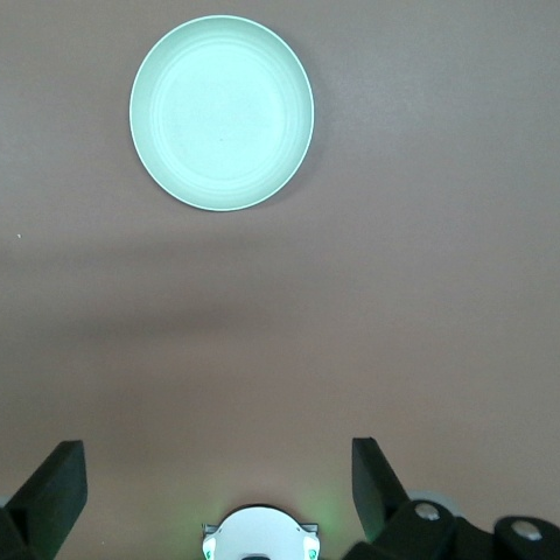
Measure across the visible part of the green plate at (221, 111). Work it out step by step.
Actual span ~ 22.4 cm
Edges: (130, 113), (313, 113)
Apparent span = 313 - 130 = 183 px
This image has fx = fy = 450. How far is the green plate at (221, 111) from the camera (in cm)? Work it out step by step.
Depth = focal length * actual span / apparent span = 450 * 22.4 / 183 = 55.1 cm
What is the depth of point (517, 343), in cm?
61.5
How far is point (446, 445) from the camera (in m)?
0.663
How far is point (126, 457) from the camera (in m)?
0.707
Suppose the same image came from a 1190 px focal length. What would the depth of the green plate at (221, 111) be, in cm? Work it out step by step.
Depth = focal length * actual span / apparent span = 1190 * 22.4 / 183 = 145.7 cm
